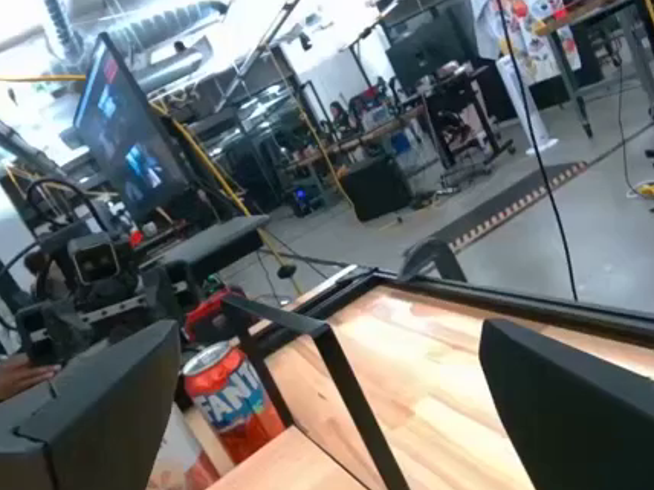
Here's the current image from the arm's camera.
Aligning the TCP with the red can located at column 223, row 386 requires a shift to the left.
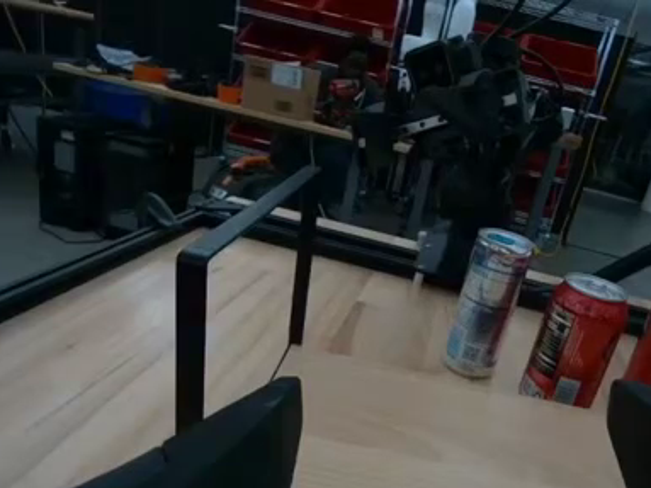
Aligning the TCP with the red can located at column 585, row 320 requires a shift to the right.
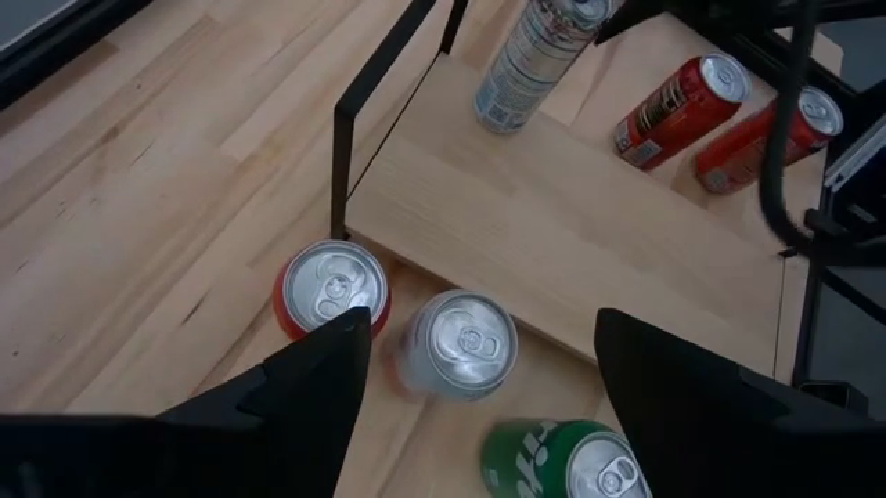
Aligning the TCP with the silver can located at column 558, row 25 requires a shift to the right.
